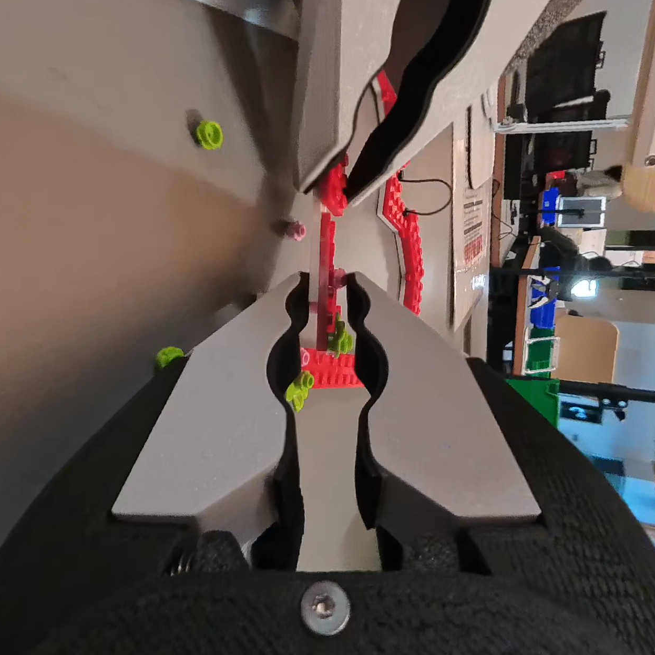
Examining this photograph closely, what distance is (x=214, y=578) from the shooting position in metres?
0.054

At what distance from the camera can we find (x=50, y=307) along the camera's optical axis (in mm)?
87

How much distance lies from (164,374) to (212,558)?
44mm

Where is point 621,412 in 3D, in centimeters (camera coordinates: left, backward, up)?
(-44.4, -64.2, -12.8)

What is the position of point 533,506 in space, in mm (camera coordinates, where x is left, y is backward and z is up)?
(-32, -66, -27)

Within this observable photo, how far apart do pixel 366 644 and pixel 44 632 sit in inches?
1.53

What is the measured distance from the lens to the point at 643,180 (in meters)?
0.457

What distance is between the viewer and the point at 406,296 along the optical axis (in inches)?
10.91

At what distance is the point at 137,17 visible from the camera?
0.097m

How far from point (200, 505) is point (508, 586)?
44mm

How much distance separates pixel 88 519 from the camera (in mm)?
65

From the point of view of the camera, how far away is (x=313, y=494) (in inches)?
7.82

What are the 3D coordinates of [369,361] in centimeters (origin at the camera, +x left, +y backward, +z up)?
(-1.0, -10.3, -0.8)

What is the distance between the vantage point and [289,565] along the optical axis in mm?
179

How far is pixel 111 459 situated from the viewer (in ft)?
0.242

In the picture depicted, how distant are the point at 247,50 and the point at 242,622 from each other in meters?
0.147
